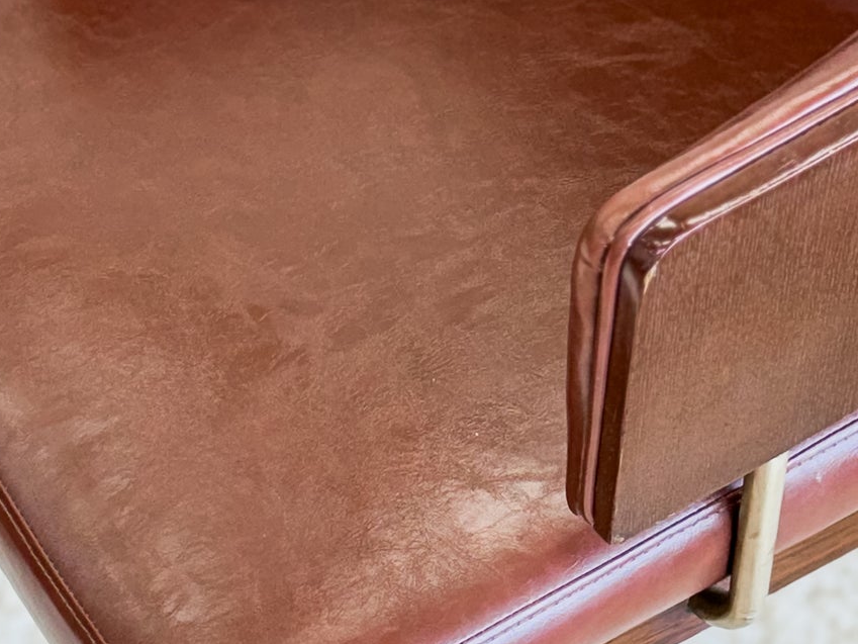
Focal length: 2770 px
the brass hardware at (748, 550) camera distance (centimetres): 132.6
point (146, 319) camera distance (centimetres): 136.3
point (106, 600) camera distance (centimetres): 128.3
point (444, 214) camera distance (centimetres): 138.4
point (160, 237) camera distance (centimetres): 139.3
